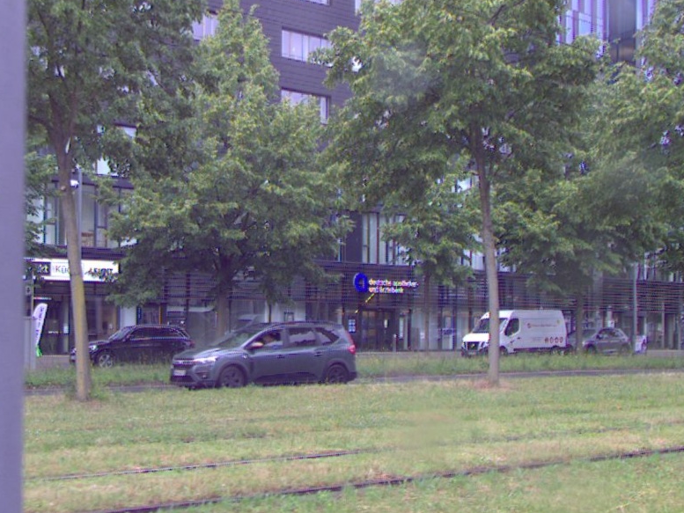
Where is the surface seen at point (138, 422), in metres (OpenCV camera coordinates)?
(-2.77, 2.18, 11.50)

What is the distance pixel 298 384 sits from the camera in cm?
1782

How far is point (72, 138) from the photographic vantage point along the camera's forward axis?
14.0m

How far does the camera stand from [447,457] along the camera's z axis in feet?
29.5

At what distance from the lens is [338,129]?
62.8ft

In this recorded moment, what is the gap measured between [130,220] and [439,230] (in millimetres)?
12791

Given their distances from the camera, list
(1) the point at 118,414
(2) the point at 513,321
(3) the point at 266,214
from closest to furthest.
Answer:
(1) the point at 118,414 < (3) the point at 266,214 < (2) the point at 513,321

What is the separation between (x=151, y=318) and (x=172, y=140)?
28415 mm

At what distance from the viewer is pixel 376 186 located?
1966 cm

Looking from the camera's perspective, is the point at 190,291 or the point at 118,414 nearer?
the point at 118,414

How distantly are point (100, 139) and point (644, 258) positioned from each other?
144 ft

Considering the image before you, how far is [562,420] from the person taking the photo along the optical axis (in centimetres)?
1266

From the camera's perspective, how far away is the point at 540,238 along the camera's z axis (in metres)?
38.8

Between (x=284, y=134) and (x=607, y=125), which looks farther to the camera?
(x=284, y=134)

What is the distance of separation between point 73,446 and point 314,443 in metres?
2.67

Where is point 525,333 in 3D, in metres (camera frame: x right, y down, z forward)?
(8.41, 3.55, 42.72)

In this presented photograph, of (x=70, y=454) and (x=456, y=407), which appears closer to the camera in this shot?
(x=70, y=454)

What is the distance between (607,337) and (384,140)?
28152 mm

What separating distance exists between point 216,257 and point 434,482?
22.6m

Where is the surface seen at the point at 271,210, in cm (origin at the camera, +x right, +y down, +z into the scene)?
(-226, -138, 2723)

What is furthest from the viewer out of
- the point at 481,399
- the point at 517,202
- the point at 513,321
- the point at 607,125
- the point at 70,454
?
the point at 513,321

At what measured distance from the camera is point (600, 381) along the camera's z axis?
21.2 m

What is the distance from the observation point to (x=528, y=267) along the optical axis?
130 ft
